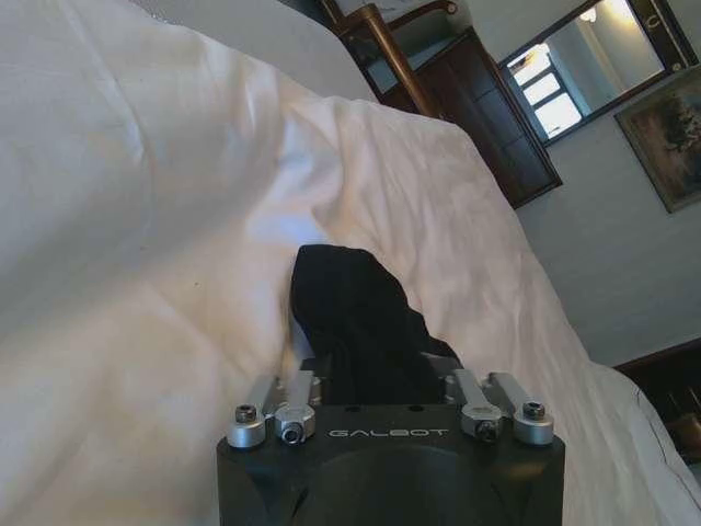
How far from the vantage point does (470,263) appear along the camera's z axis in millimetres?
590

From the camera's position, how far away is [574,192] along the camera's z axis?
3.168m

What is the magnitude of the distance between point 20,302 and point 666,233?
3.747 meters

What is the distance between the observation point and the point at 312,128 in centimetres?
34.5

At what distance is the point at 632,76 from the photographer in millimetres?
2837

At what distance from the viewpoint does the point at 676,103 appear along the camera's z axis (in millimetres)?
2825

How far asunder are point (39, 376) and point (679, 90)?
3672mm

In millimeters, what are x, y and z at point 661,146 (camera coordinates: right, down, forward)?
(2092, -830, 2919)

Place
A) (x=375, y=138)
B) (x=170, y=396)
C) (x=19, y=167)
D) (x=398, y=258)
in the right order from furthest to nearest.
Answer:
(x=375, y=138) > (x=398, y=258) > (x=170, y=396) > (x=19, y=167)

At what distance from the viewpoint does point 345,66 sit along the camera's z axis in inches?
52.03

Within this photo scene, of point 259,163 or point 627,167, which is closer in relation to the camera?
point 259,163

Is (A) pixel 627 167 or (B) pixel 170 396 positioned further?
(A) pixel 627 167

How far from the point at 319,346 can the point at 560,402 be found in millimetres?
583

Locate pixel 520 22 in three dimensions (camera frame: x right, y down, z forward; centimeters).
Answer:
(115.4, -169.5, 295.9)

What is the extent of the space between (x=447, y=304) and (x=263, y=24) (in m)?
0.787

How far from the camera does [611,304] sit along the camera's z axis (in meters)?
3.299

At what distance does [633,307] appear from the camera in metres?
3.252
